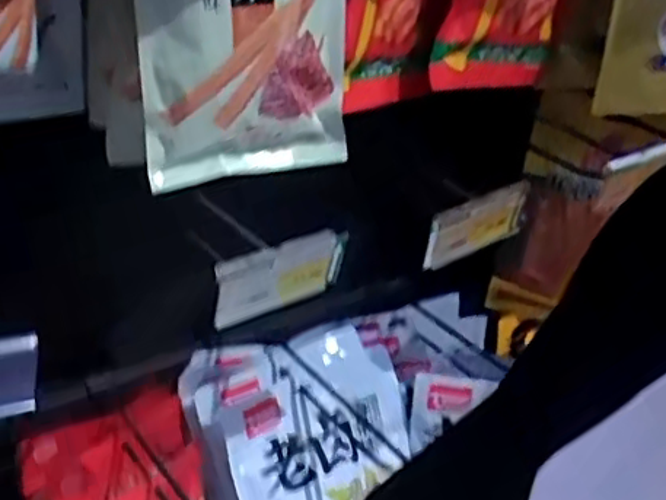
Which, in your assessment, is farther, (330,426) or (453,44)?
(330,426)

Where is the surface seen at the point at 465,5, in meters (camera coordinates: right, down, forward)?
(0.102, -0.189, 0.646)

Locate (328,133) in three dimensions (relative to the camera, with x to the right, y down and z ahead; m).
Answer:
(-0.003, -0.080, 0.569)

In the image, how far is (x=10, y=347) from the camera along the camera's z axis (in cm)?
38.8

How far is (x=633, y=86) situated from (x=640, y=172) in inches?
4.44

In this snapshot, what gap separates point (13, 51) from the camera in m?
0.506

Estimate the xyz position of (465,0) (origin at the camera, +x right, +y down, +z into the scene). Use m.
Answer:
(0.101, -0.190, 0.640)

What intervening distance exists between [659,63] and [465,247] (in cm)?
29.6

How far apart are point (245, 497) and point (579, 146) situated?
1.648 feet

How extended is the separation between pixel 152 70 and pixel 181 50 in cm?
2.1

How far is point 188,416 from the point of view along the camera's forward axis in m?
0.810

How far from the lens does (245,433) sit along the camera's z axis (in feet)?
2.555

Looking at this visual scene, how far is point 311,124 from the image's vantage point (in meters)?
0.555

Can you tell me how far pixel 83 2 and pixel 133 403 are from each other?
38.6 cm

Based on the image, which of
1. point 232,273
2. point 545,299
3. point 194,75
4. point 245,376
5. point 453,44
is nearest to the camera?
point 232,273

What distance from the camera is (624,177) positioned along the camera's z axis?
668 mm

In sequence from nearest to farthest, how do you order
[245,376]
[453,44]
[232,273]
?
[232,273]
[453,44]
[245,376]

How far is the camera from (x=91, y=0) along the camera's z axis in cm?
50.9

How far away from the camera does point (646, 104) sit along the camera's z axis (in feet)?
2.488

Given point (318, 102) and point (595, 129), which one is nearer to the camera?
point (318, 102)

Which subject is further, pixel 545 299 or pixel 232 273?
pixel 545 299

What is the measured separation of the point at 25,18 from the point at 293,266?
232 millimetres

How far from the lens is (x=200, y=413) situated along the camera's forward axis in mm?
791
